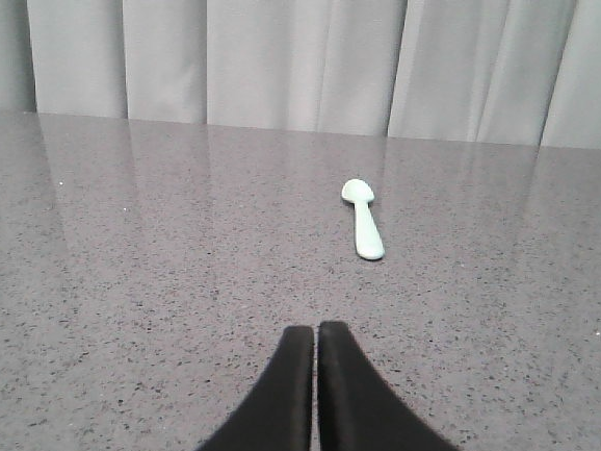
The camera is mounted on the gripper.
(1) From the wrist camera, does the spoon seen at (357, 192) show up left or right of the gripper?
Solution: Right, that's it.
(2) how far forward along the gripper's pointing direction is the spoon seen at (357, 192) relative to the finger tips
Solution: About 15.3 in, forward only.
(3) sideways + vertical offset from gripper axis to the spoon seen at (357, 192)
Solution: The gripper should go 2.1 in right and 3.3 in down.
